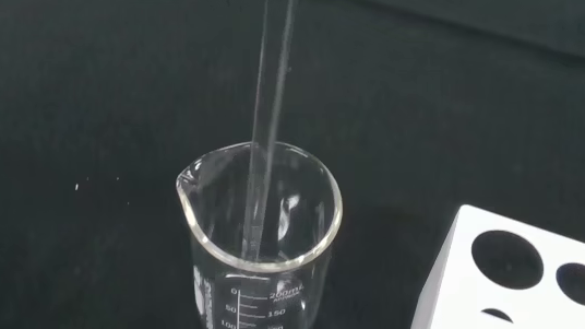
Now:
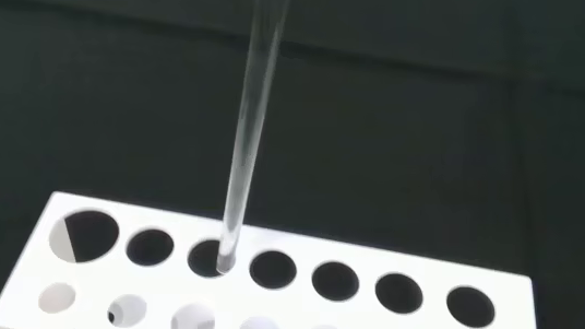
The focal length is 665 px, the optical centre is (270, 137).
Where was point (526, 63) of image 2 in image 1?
out of view
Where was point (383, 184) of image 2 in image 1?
out of view
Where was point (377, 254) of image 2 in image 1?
out of view
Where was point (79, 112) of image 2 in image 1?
[394, 112]
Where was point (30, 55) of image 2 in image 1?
[338, 47]
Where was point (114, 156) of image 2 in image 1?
[437, 165]
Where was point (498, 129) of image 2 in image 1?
out of view
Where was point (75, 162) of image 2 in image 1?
[398, 165]
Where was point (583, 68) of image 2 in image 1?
out of view
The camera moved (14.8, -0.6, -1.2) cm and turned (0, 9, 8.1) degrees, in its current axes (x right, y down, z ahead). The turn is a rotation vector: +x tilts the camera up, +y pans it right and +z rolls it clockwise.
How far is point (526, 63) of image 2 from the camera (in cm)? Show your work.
Same point in image 1: out of view, so can't triangulate
Depth ≈ 54.8 cm
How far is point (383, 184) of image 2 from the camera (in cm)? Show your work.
Same point in image 1: out of view, so can't triangulate
Depth ≈ 45.6 cm
